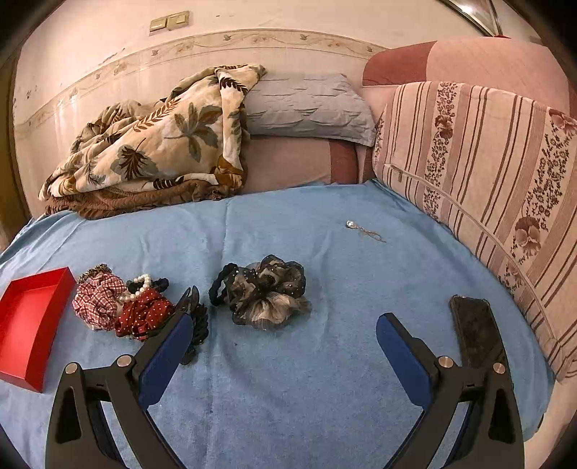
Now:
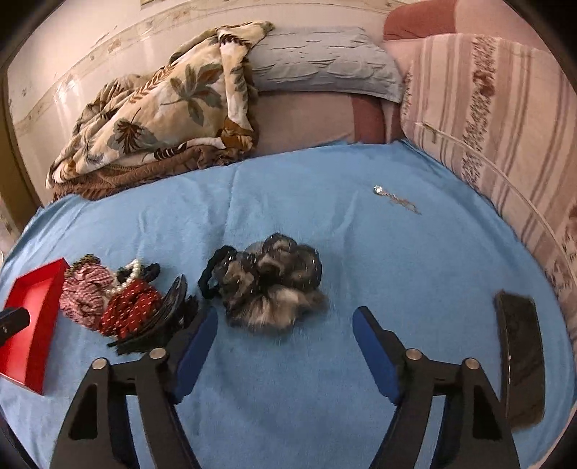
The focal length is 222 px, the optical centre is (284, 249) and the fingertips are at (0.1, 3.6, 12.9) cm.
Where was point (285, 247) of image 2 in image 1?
[279, 264]
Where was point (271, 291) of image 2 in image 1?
[269, 296]
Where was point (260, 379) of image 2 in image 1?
[261, 364]
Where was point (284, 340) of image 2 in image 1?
[278, 335]
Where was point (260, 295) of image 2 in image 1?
[260, 300]
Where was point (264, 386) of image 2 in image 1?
[265, 370]
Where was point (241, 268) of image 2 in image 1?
[245, 279]
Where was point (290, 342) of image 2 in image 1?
[283, 336]
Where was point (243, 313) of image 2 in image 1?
[246, 313]
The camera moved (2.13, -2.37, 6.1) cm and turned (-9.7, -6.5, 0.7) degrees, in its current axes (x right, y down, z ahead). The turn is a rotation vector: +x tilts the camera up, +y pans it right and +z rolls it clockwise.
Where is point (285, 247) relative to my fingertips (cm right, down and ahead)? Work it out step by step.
In image 1: (279, 264)
Lens distortion: small
Corrected for the turn = (279, 264) rotated by (9.7, 6.5, -0.7) degrees = (304, 226)
Shift in y = 226 - 247 = -21 px
Pixels from centre = 226 - 249 = -23 px
Depth = (focal length * move down - pixels from centre * move ahead) / shift = (222 * (-2.37) - (-23) * 6.1) / (-21) = (-526.14 - (-140.3)) / (-21) = -385.84 / (-21) = 18.4 cm
Right of the camera = (x - centre x) * depth / focal length = (285 - 284) * 18.4 / 222 = 0.1 cm
Down from the camera = (y - centre y) * depth / focal length = (247 - 249) * 18.4 / 222 = -0.2 cm
From the fingertips = (right, down, depth) - fingertips = (0.1, -0.2, 18.4) - (0.1, 3.6, 12.9) = (0.0, -3.8, 5.5) cm
Would the fingertips close on that exact spot? no
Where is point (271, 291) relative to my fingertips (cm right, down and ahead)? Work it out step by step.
In image 1: (269, 296)
Lens distortion: small
Corrected for the turn = (269, 296) rotated by (9.7, 6.5, -0.7) degrees = (295, 258)
Shift in y = 258 - 291 = -33 px
Pixels from centre = 258 - 249 = 9 px
Depth = (focal length * move down - pixels from centre * move ahead) / shift = (222 * (-2.37) - 9 * 6.1) / (-33) = (-526.14 - 54.9) / (-33) = -581.04 / (-33) = 17.6 cm
Right of the camera = (x - centre x) * depth / focal length = (271 - 284) * 17.6 / 222 = -1.0 cm
Down from the camera = (y - centre y) * depth / focal length = (291 - 249) * 17.6 / 222 = 3.3 cm
From the fingertips = (right, down, depth) - fingertips = (-1.0, 3.3, 17.6) - (0.1, 3.6, 12.9) = (-1.1, -0.3, 4.7) cm
Would the fingertips close on that exact spot? no
